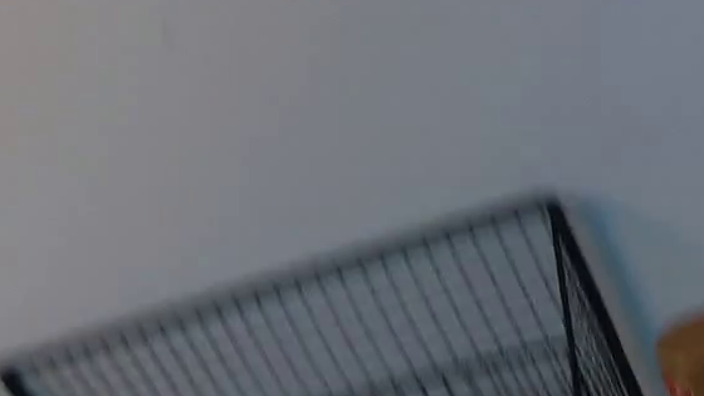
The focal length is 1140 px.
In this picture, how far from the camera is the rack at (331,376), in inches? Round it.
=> 26 in
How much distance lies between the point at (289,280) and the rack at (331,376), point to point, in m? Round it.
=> 0.07 m
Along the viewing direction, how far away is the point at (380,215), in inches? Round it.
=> 24 in
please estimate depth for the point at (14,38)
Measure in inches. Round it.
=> 24 in
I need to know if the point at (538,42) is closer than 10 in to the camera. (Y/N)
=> N
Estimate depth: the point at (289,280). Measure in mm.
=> 636 mm
